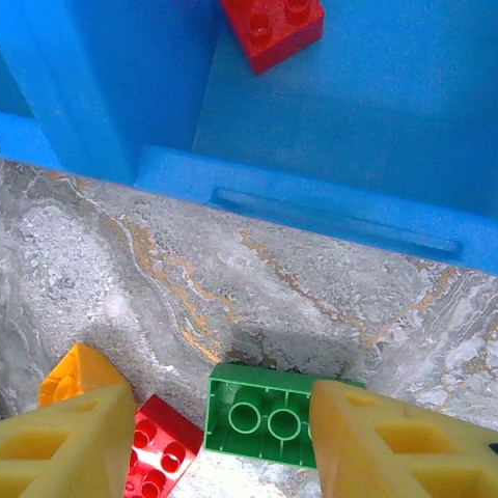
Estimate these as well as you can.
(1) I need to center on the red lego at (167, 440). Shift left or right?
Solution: left
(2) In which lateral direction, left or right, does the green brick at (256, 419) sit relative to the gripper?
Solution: right
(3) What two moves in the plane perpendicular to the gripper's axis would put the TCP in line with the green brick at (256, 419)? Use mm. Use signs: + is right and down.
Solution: [15, 61]
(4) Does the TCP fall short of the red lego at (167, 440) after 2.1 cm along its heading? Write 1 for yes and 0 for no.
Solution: 1
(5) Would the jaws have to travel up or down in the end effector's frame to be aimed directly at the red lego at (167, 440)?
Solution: down
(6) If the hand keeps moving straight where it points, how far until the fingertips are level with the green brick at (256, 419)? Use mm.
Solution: 50
